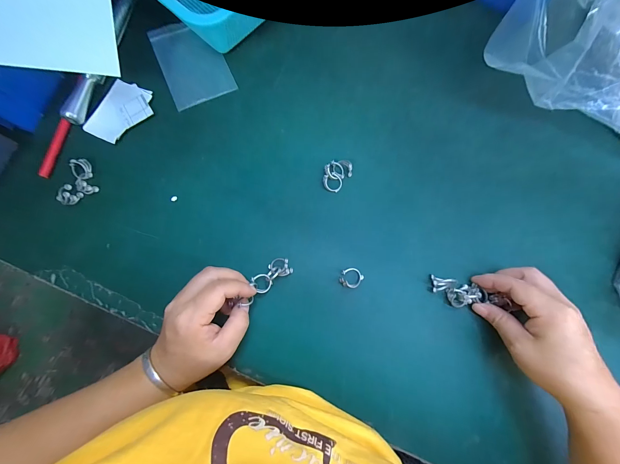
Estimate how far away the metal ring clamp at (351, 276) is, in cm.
30.2
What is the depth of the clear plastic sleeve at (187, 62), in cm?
34.7
